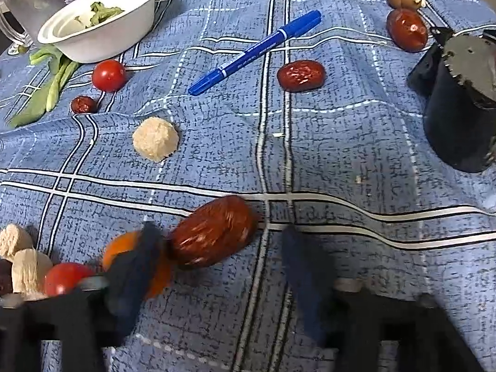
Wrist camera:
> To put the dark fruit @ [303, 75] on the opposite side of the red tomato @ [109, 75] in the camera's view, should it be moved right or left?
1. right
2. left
2
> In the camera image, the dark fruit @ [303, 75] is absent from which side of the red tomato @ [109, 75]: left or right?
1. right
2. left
2
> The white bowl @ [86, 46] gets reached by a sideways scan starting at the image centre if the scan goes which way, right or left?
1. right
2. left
2
